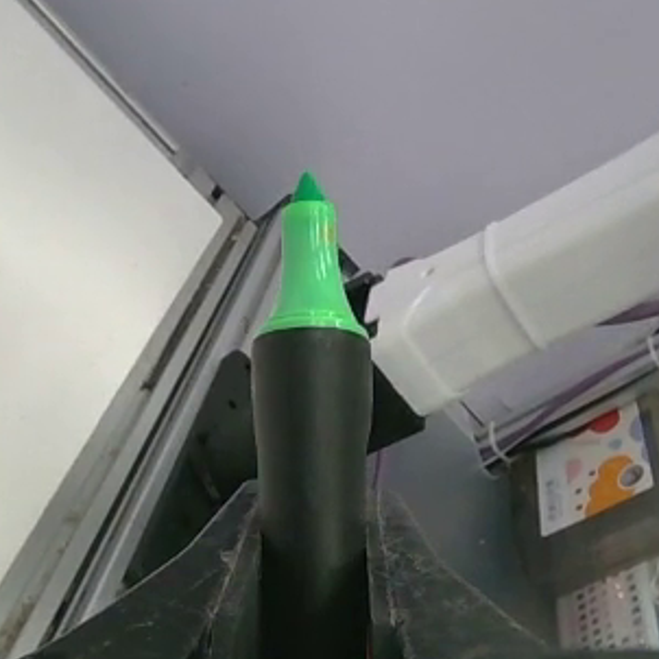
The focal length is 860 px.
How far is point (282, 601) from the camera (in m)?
0.099
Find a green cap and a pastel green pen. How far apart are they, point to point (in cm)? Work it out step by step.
Green cap: pixel (315, 302), depth ≈ 11.6 cm
Pastel green pen: pixel (310, 356), depth ≈ 11.1 cm
Offset in the image plane ≈ 0.8 cm
Depth offset = 11.6 − 11.1 = 0.5 cm
Total distance = √(offset in the image plane² + depth offset²) = √(0.8² + 0.5²) = 0.9 cm
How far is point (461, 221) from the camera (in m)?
0.706
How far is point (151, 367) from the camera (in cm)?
51.3
